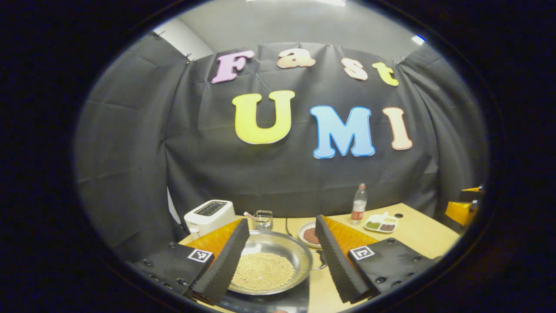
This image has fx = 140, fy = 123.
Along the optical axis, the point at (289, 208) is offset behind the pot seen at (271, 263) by 0.416 m.
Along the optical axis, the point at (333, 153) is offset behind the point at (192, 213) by 0.266 m.
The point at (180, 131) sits 0.735 m from the camera.
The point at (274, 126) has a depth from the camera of 0.699 m.
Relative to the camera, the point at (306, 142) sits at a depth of 0.688 m.
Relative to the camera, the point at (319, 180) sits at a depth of 0.684 m.
